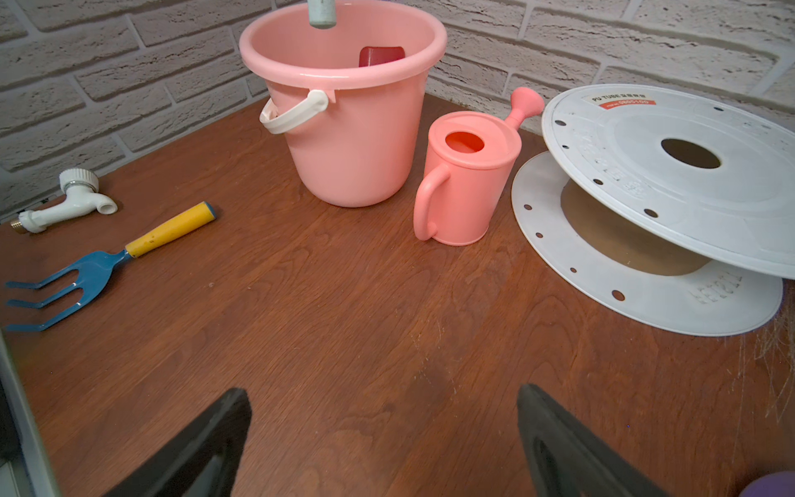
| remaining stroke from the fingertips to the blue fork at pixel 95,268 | 21.9 cm |
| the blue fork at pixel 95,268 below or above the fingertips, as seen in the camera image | above |
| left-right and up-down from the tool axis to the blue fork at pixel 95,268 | left by 34.7 cm; down by 8.3 cm |
